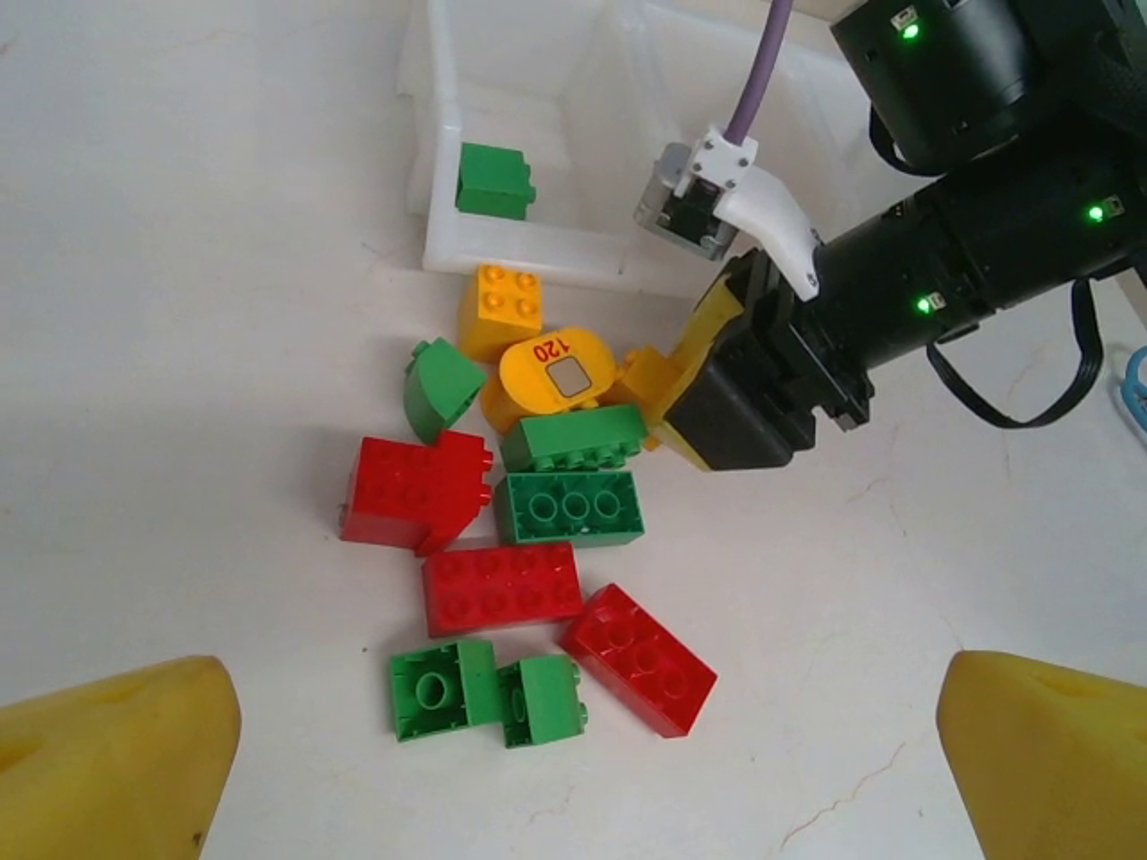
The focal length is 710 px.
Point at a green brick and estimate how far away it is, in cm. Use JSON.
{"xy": [586, 509], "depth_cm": 32.0}
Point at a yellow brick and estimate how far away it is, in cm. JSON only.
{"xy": [499, 312], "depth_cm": 32.6}
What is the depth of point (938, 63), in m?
0.213
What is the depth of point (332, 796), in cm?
25.3
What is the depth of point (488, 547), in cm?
31.6
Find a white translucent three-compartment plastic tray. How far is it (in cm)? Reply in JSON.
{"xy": [583, 85], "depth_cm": 43.2}
